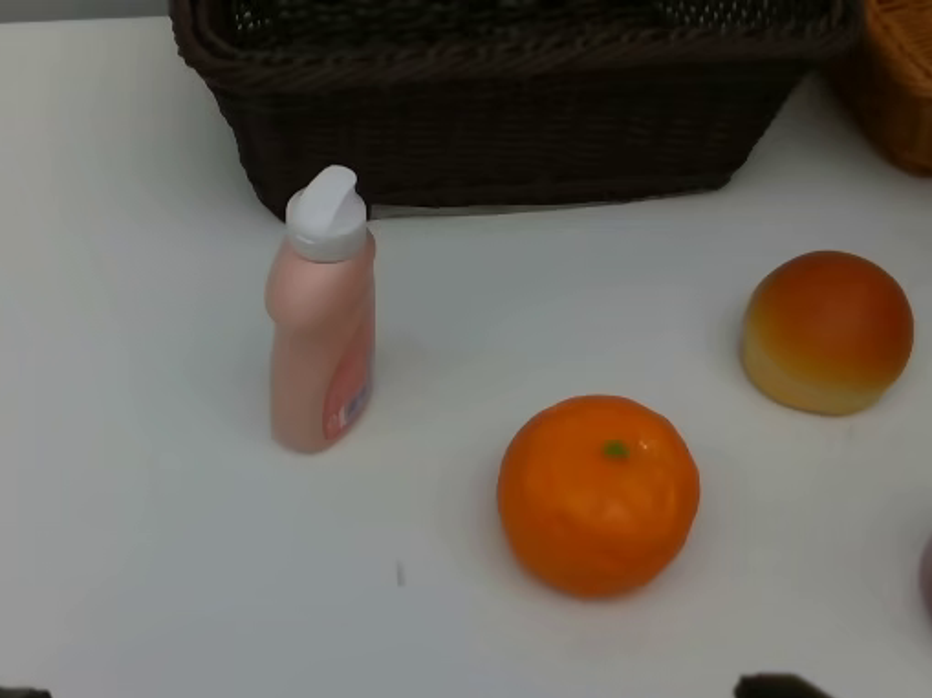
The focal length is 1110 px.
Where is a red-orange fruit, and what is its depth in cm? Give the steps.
Pixel: (828, 330)
Edge pixels: (812, 413), (844, 253)
Span in the image = √((844 − 812)² + (413 − 253)²) = 163 px
True span ≈ 6.6 cm
Depth = focal length × true span ÷ span in the image = 1110 × 6.6 ÷ 163 = 44.9 cm
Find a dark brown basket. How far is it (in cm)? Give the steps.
Pixel: (498, 110)
Edge pixels: (218, 108), (780, 108)
Span in the image = 780 − 218 = 562 px
True span ≈ 24.9 cm
Depth = focal length × true span ÷ span in the image = 1110 × 24.9 ÷ 562 = 49.2 cm
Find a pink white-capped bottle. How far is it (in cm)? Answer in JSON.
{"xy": [323, 321], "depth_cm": 39.6}
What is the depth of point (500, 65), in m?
0.453
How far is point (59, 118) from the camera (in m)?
0.568
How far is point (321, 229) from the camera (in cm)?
38.1
